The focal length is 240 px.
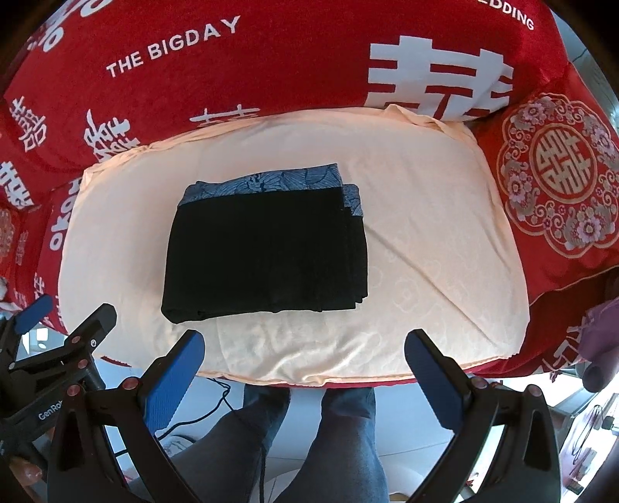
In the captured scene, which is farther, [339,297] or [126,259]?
[126,259]

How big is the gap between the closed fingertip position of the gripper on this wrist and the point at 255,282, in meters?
0.20

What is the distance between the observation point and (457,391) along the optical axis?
2.53 inches

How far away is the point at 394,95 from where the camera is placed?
0.39 meters

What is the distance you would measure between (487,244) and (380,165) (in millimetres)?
261

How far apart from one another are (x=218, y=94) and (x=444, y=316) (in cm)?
60.6

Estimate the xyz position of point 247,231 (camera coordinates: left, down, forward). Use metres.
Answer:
(0.086, -0.043, 0.331)

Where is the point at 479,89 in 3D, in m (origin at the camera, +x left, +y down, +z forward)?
(-0.368, -0.368, 0.310)

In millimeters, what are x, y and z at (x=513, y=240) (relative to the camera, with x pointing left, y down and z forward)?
(-407, -42, 347)

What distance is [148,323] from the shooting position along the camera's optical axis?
40.4cm

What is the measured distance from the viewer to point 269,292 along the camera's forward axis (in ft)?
1.01

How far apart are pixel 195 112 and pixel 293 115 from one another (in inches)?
8.70

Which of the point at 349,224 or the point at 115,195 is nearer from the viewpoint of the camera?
the point at 349,224

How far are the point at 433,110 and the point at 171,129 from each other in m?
0.61

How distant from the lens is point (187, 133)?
459 millimetres

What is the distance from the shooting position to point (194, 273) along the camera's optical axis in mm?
330

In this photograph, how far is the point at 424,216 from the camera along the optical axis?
1.272ft

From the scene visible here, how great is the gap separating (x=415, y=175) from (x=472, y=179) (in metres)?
0.14

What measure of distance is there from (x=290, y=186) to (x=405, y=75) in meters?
0.33

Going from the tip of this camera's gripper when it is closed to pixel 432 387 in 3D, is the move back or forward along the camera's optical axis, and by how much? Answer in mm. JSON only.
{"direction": "back", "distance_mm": 47}

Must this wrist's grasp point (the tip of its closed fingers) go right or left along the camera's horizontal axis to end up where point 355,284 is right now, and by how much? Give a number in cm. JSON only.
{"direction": "right", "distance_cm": 6.3}

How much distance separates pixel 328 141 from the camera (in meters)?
0.44

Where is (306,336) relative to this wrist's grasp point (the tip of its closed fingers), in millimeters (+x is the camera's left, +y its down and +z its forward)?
(4, 82, 240)

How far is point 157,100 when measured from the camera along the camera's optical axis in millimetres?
362
